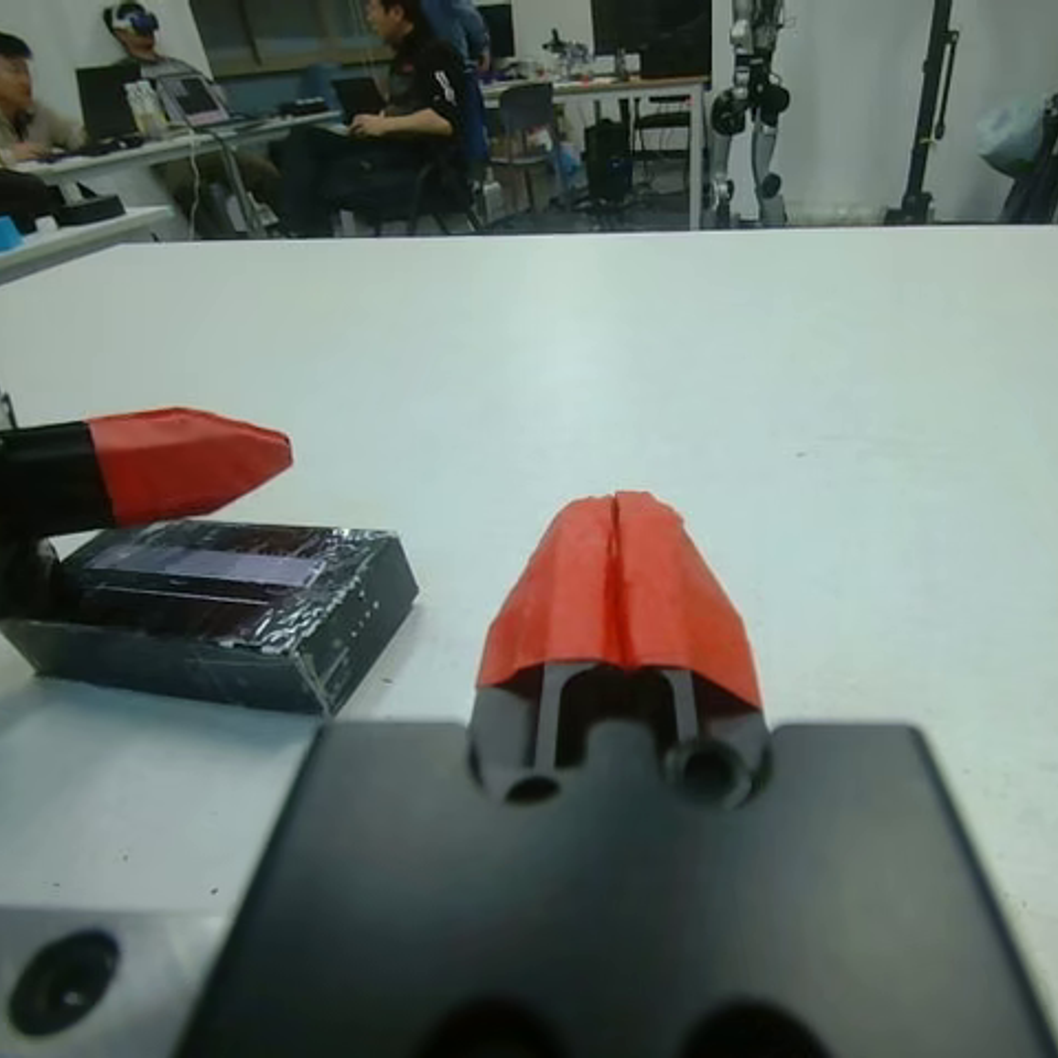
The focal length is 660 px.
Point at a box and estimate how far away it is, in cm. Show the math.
Position in the image: (217, 644)
Edges: (48, 602), (400, 626)
Apparent size = √((400 - 48)² + (626 - 602)²) = 353 px
Physical size ≈ 10.3 cm
Depth = focal length × physical size / apparent size = 660 × 10.3 / 353 = 19.3 cm
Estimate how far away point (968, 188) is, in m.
2.813
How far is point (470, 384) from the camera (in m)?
0.376
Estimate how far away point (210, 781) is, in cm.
16.8
